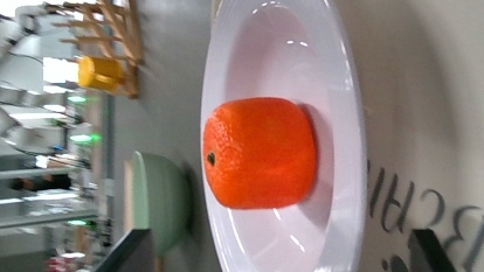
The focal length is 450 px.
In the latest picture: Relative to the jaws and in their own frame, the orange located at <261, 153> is 1.0 cm left, 1.7 cm up and 7.2 cm forward.
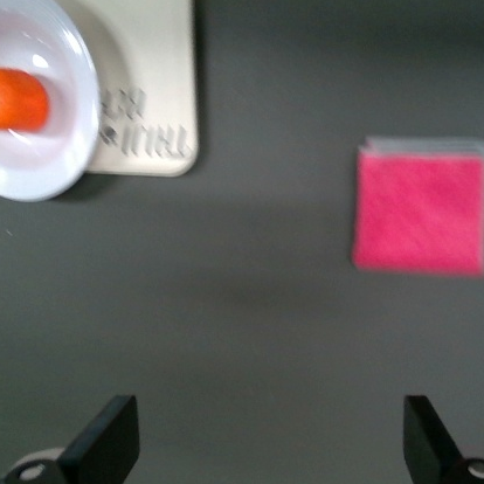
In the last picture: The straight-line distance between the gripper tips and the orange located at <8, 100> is 44.3 cm.
